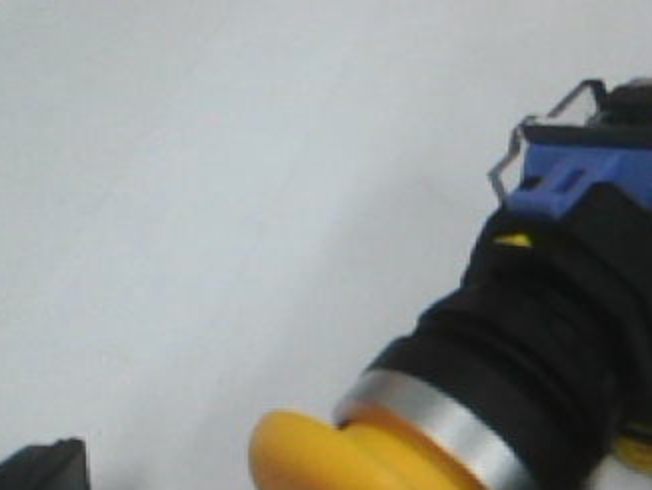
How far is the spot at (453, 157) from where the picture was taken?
Somewhere near 185 millimeters.

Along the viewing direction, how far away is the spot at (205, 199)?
Estimated at 183 millimeters.

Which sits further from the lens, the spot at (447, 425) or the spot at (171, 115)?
That's the spot at (171, 115).

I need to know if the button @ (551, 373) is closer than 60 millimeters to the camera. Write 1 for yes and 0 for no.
0

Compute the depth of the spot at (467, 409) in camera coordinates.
It's 105 millimeters away.

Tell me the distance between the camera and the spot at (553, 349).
I'd say 110 millimeters.

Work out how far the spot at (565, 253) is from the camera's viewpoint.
Maybe 116 millimeters.

